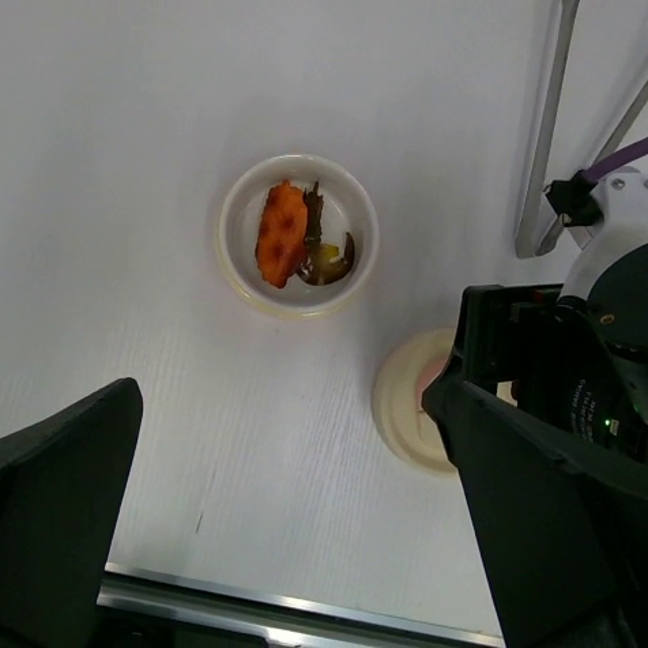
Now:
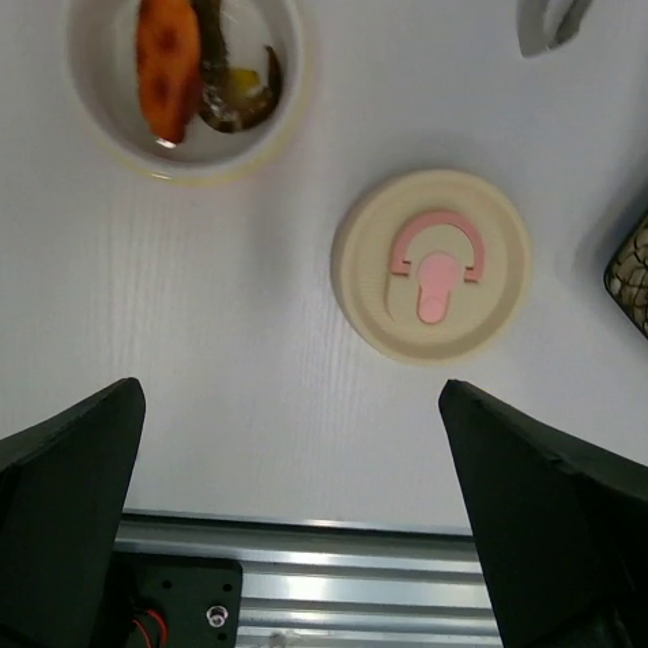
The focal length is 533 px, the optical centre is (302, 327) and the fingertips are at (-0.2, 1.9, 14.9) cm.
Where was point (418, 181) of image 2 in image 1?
[437, 334]
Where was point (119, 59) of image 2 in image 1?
[245, 228]
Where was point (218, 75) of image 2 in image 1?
[313, 247]
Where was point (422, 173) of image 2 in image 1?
[441, 329]
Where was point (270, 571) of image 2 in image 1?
out of view
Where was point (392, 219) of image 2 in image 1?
[419, 362]
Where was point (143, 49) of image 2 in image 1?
[267, 225]
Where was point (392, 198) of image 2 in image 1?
[419, 345]
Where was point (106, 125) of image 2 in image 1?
[236, 268]
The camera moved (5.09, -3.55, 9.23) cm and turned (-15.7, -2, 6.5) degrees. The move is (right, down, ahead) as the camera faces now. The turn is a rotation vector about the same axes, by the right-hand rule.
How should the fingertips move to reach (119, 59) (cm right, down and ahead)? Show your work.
Match in image 1: (245, 228)
Lens distortion: small
With the camera's turn undone = (245, 228) rotated by (15.7, 2, -6.5) degrees = (239, 73)
Disparity in x = 239 - 119 = 120 px
Pixels from centre = 239 - 302 = -63 px
Depth = (focal length × move right - pixels from centre × move ahead) / disparity = (533 × 5.09 - (-63) × 9.23) / 120 = (2712.97 - (-581.49)) / 120 = 3294.46 / 120 = 27.5 cm
Right of the camera ≈ -9.6 cm
Down from the camera ≈ -14.1 cm
From the fingertips = (right, down, depth) - fingertips = (-9.6, -14.1, 27.5) - (-0.2, 1.9, 14.9) = (-9.4, -16.0, 12.6) cm
Between the fingers? no
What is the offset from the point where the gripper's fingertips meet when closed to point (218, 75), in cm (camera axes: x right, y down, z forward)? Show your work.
Match in image 1: (313, 247)
Lens distortion: small
With the camera's turn undone = (313, 247) rotated by (15.7, 2, -6.5) degrees = (315, 85)
Disparity in x = 315 - 218 = 97 px
Pixels from centre = 315 - 302 = 13 px
Depth = (focal length × move right - pixels from centre × move ahead) / disparity = (533 × 5.09 - 13 × 9.23) / 97 = (2712.97 - 119.99) / 97 = 2592.98 / 97 = 26.7 cm
Right of the camera ≈ -4.3 cm
Down from the camera ≈ -12.8 cm
From the fingertips = (right, down, depth) - fingertips = (-4.3, -12.8, 26.7) - (-0.2, 1.9, 14.9) = (-4.1, -14.7, 11.8) cm
Between the fingers? no
